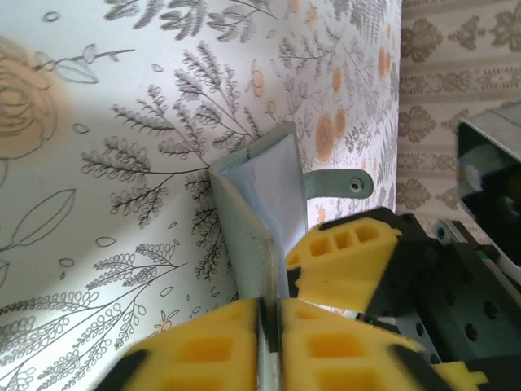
need to line up on the card holder near (260, 183), how much each way
(in inches) -> Left 0.1 in and up 0.2 in
Going 1 in along the direction the fingers point: short of the card holder near (260, 183) still? -> Yes
